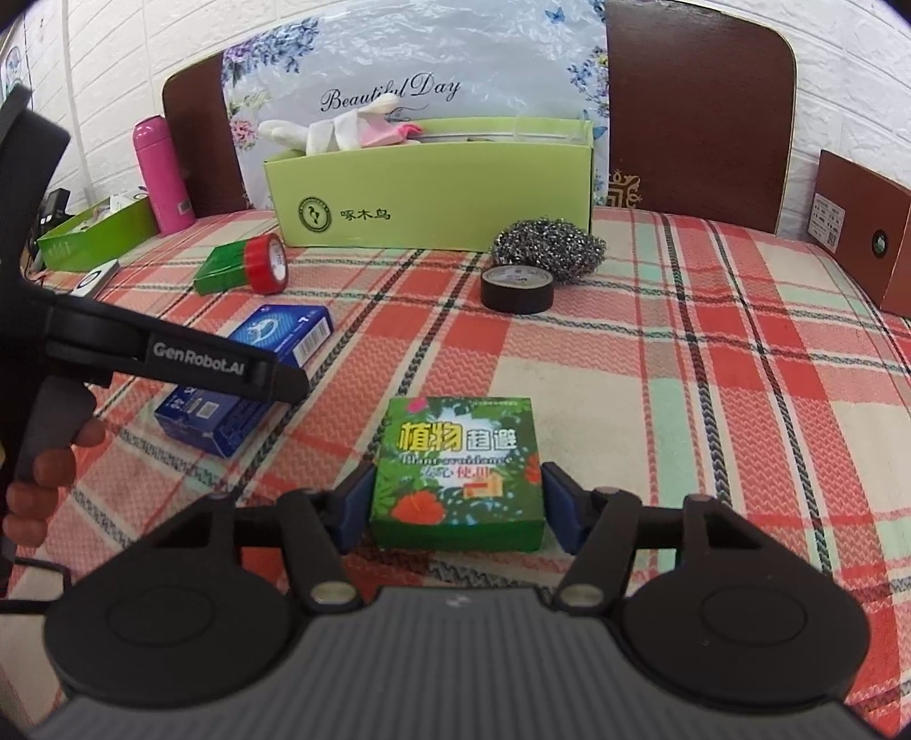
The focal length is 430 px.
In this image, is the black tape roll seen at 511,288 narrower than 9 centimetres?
yes
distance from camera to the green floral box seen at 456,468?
about 13 centimetres
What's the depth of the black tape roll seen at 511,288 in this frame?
about 25 centimetres
